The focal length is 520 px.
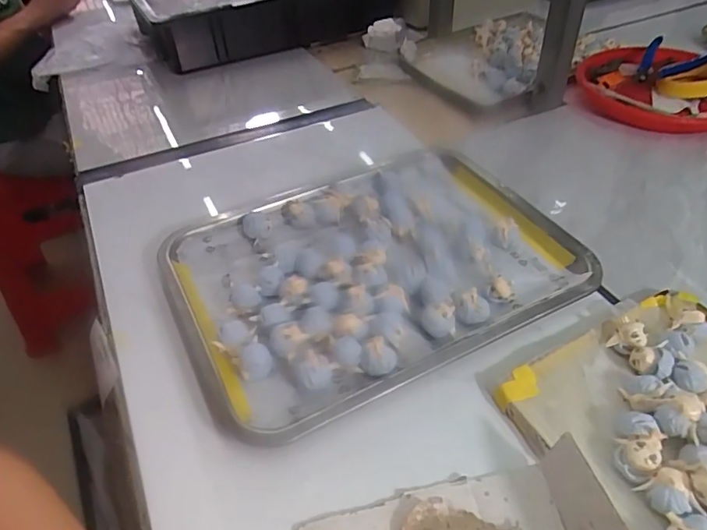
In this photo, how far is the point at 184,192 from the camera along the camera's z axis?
1129 mm

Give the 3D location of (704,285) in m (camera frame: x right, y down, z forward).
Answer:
(0.328, 0.019, 0.483)

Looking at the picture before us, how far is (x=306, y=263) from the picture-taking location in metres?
0.465

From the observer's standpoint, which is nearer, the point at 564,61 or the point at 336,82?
the point at 564,61

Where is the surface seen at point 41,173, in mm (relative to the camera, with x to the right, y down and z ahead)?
(-724, -213, 1201)

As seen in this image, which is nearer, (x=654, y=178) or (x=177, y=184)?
(x=654, y=178)

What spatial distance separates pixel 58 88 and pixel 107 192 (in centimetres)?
31.5

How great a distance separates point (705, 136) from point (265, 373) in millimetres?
620

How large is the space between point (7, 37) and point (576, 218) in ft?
3.327

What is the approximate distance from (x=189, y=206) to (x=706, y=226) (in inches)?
38.15

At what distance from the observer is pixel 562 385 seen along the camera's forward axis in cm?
39.3

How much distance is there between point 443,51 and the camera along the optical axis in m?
0.922

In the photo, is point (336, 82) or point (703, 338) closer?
point (703, 338)

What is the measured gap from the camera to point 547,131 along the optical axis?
2.184 feet

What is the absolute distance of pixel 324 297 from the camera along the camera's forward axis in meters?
0.439

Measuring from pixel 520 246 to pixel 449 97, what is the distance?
353 millimetres

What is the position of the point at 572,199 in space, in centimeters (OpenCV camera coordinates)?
(23.6, -7.1, 55.7)

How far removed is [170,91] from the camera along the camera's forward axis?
0.976 meters

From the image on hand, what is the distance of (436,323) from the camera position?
41.8cm

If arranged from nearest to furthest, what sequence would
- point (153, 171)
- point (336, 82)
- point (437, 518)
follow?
point (437, 518) < point (336, 82) < point (153, 171)

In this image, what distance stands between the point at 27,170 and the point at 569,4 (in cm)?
117.0

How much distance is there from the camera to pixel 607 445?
1.169ft

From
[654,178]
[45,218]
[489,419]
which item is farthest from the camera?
[45,218]
